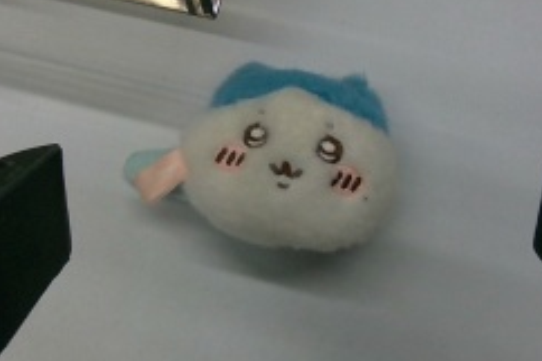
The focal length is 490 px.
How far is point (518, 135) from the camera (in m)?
0.17
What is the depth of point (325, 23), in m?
0.18
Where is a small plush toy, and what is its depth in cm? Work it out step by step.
Location: (278, 167)
Edge pixels: (183, 144), (396, 172)
Size in the image = √((396 - 183)² + (172 - 144)²) = 215 px
Physical size ≈ 6.1 cm
Depth = focal length × physical size / size in the image = 490 × 6.1 / 215 = 13.9 cm
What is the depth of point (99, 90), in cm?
17.7
